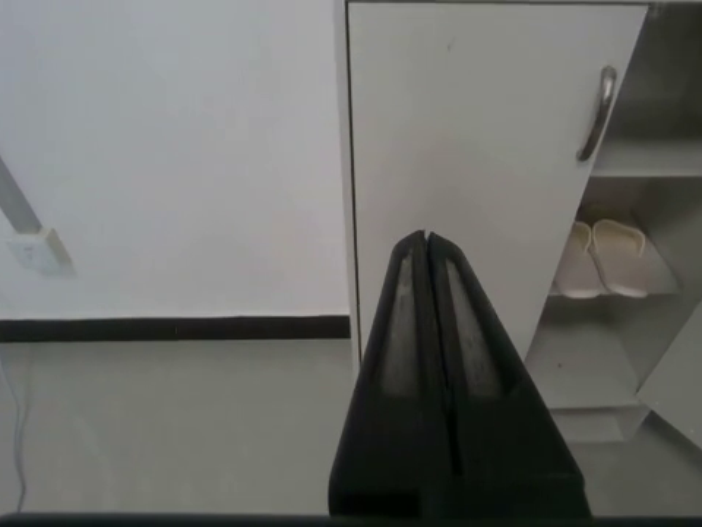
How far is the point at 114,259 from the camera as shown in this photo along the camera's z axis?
2.724 feet

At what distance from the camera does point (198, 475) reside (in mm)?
783

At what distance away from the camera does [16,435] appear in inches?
33.39

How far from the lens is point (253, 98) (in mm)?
634

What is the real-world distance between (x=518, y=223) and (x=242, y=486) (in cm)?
60.0

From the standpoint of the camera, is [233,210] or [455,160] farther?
[233,210]

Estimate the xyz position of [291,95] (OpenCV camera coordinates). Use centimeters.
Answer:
(-7.6, -21.6, 62.9)

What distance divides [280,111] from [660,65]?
19.80 inches

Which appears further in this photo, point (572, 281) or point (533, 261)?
point (572, 281)

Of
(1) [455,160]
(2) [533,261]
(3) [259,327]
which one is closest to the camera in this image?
(1) [455,160]

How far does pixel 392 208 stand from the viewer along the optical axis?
1.453 ft

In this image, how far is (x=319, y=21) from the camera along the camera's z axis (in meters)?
0.568

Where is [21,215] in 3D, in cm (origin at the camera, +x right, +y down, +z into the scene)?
(-49.8, -7.2, 76.3)

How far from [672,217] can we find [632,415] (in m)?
0.326

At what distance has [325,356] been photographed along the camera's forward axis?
91.8cm

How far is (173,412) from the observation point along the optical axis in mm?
860

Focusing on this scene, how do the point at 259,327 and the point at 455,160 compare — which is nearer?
the point at 455,160

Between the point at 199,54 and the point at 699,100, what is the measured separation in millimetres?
632

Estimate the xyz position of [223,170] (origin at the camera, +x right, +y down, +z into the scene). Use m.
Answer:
(-0.183, -0.134, 0.707)

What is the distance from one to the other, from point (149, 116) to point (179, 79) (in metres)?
0.070

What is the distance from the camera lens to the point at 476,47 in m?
0.347

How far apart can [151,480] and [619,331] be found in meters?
0.807

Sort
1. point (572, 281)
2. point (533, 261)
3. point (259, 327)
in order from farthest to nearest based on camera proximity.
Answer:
point (259, 327) → point (572, 281) → point (533, 261)
